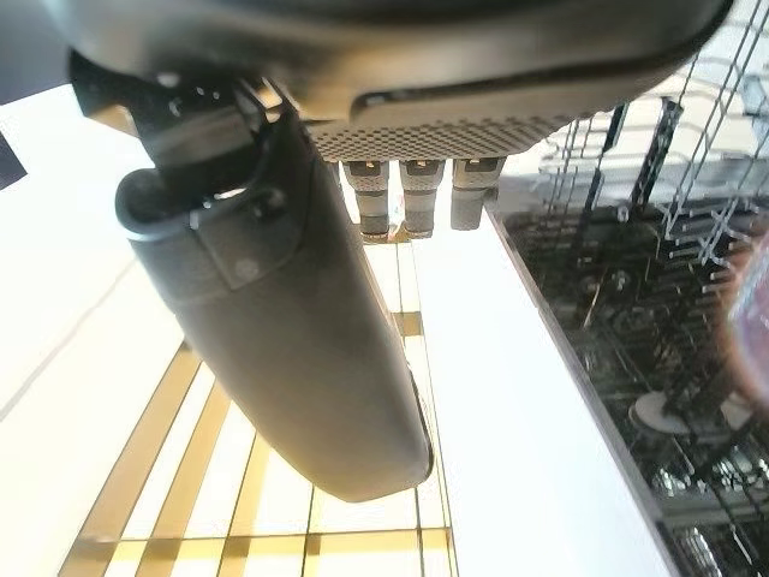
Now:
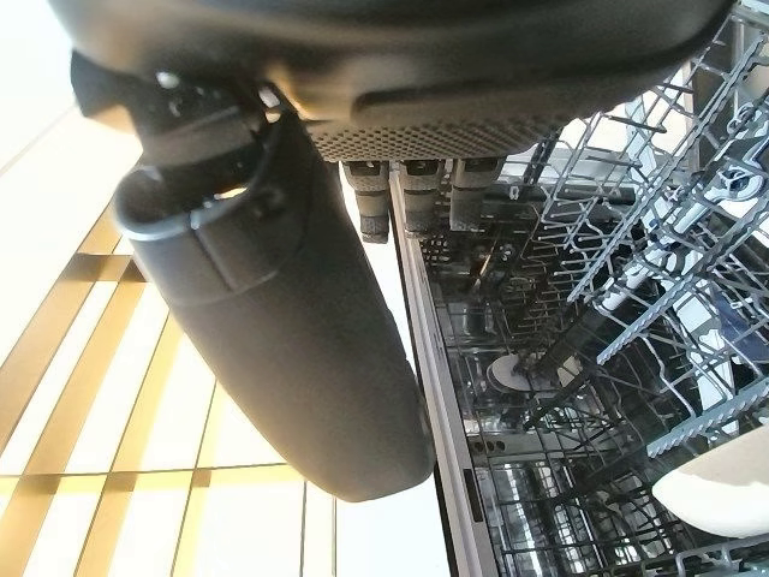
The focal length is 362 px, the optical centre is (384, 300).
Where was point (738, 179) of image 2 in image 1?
out of view
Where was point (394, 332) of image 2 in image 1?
on the gripper
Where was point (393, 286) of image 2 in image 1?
[513, 323]
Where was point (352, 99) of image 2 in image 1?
on the gripper
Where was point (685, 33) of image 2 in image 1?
on the gripper
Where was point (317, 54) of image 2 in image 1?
on the gripper
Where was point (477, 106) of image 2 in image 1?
on the gripper
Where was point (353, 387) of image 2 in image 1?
on the gripper
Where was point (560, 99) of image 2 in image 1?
on the gripper
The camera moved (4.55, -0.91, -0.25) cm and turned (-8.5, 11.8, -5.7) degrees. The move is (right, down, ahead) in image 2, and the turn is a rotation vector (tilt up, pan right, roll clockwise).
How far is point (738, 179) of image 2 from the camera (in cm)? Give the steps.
In image 1: out of view, so can't triangulate
Depth ~ 29.4 cm
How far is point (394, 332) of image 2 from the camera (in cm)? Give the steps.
In image 1: it moves with the camera, so can't triangulate
Depth ~ 6.4 cm
